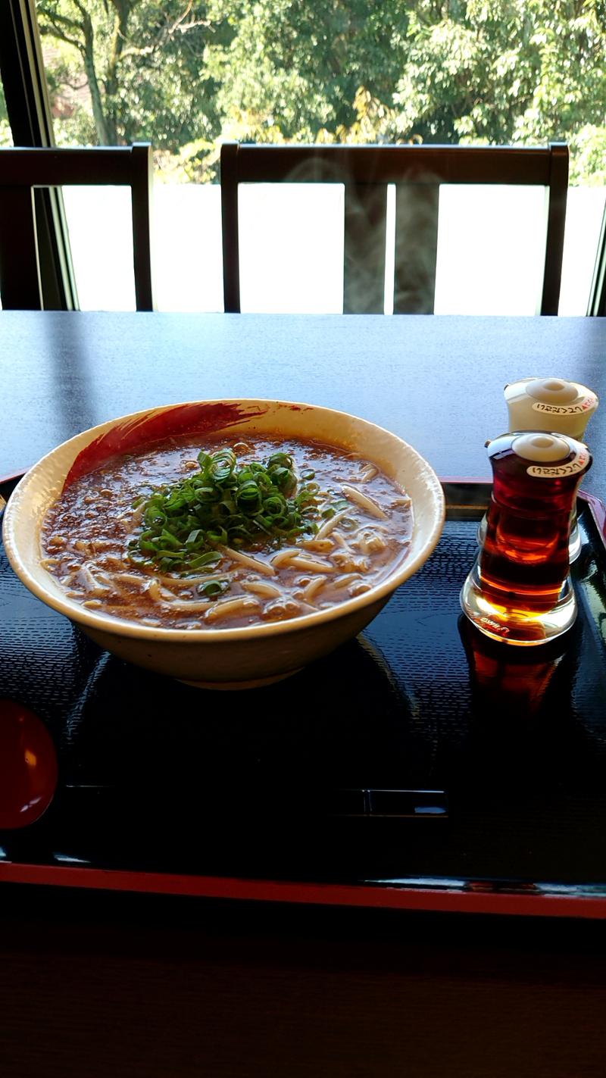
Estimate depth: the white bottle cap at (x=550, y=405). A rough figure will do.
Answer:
Roughly 25 in.
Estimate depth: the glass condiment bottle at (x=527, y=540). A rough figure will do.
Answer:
Roughly 22 in.
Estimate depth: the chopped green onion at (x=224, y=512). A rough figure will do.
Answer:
Roughly 24 in.
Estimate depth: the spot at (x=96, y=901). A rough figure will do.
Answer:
Roughly 18 in.
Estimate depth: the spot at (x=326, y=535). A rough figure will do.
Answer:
Roughly 24 in.
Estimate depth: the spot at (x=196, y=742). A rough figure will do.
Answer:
Roughly 20 in.
